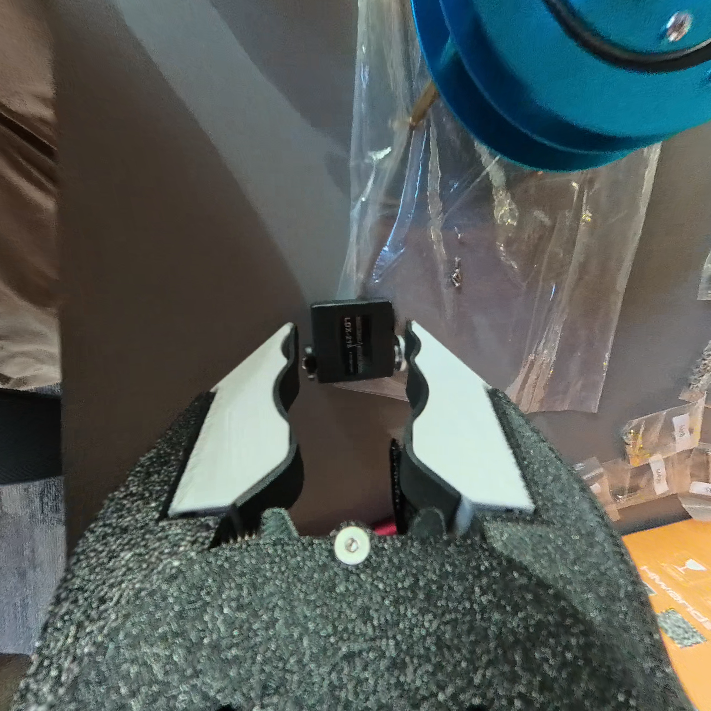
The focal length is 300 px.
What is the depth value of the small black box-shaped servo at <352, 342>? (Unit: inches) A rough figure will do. 6 inches.
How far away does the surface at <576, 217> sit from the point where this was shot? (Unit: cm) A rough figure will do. 16 centimeters.
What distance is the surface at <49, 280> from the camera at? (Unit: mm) 238 millimeters.
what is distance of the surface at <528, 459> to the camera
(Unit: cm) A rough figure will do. 7 centimeters.
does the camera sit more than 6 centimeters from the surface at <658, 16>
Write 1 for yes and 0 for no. 1
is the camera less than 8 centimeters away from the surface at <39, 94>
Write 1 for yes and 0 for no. 0
